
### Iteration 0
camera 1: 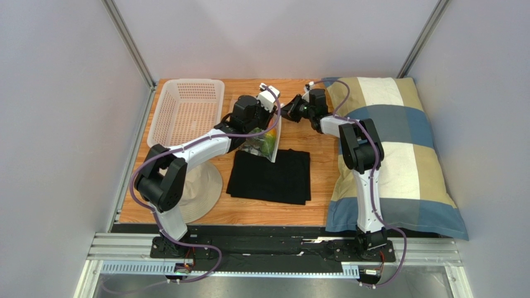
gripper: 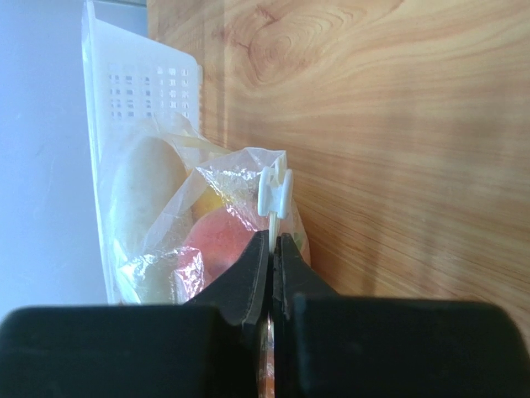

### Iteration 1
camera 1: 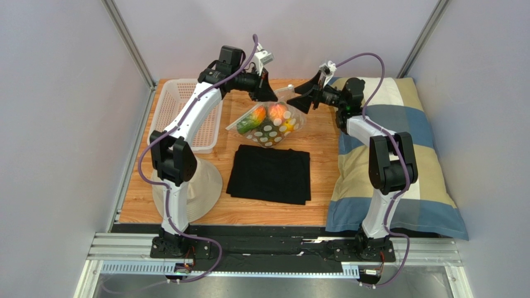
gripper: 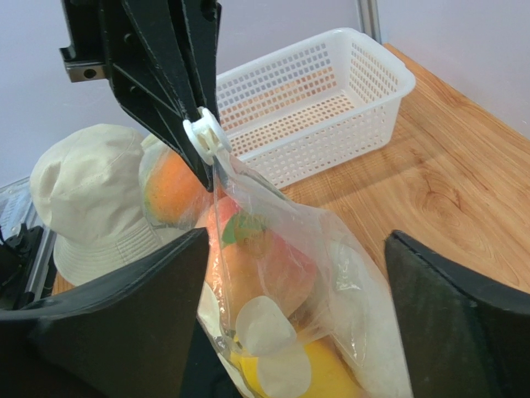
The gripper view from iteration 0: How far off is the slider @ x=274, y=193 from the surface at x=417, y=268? It's about 69 millimeters.
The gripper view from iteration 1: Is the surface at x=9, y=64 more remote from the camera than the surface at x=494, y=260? yes
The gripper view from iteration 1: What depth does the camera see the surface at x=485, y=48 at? It's about 453 millimeters away.
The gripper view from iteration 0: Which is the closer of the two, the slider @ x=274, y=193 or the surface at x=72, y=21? The slider @ x=274, y=193, by the look of it.
